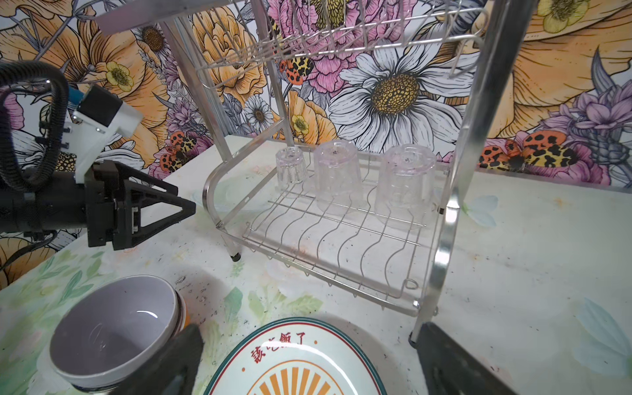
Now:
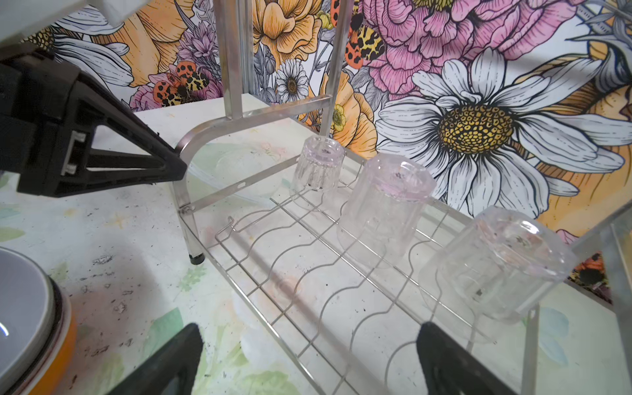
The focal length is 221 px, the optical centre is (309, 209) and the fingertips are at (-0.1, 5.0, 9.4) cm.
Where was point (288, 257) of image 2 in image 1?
[289, 231]
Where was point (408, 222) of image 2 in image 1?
[353, 177]
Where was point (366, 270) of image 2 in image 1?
[339, 218]
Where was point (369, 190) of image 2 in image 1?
[320, 169]
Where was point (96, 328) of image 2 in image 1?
[194, 313]
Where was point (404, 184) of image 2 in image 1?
[339, 156]
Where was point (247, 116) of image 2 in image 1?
[236, 155]
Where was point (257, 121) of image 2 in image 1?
[244, 155]
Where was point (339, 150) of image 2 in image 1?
[299, 151]
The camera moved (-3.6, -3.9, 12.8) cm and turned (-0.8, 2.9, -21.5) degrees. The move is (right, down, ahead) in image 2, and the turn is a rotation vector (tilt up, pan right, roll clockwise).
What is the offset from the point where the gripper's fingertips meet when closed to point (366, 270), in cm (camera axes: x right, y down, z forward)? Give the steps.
Same point in image 1: (339, 218)
Lens distortion: small, but non-square pixels can throw off triangulation
Depth by eye: about 29.8 cm
Right of the camera: about 7.6 cm
Down from the camera: about 7.7 cm
Offset = (right, down, depth) - fingertips = (7.6, 7.7, 29.8) - (-0.1, 5.0, 9.4) = (7.7, 2.7, 20.4) cm
Would the fingertips close on that exact spot? no
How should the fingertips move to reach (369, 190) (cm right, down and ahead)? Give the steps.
Same point in image 1: (320, 169)
Lens distortion: small
Corrected for the turn = (320, 169) rotated by (0.8, -2.9, 21.5) degrees = (324, 171)
Disparity in x = 324 - 369 = -45 px
Pixels from centre = 324 - 309 = 15 px
Depth = (focal length * move right - pixels from centre * move ahead) / disparity = (221 * (-3.6) - 15 * 12.8) / (-45) = (-795.6 - 192) / (-45) = -987.6 / (-45) = 21.9 cm
Right of the camera: about 5.9 cm
Down from the camera: about -1.7 cm
Offset = (right, down, depth) - fingertips = (5.9, -1.7, 21.9) - (-0.1, 5.0, 9.4) = (6.0, -6.7, 12.5) cm
Would the fingertips close on that exact spot? no
